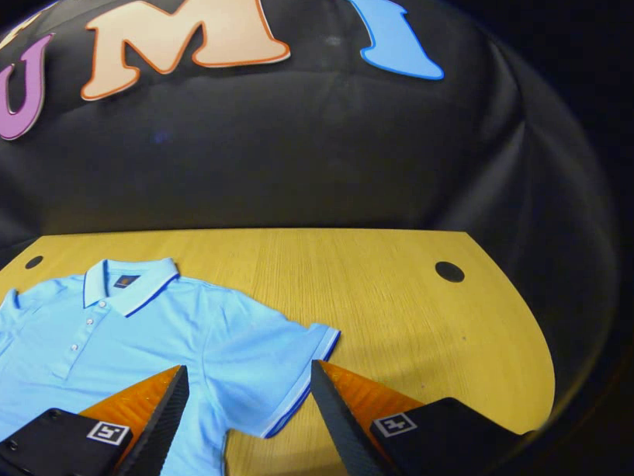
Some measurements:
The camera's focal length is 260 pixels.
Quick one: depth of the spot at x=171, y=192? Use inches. 15.4 in
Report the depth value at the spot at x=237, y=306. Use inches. 11.2 in
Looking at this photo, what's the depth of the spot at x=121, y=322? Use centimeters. 22.2 cm
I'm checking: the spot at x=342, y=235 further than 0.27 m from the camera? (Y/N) Y
